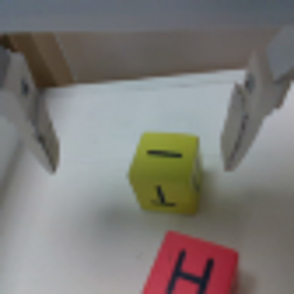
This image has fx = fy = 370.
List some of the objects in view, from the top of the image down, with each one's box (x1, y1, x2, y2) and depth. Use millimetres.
yellow letter cube: [130, 133, 203, 214], 191 mm
red letter block: [144, 231, 238, 294], 160 mm

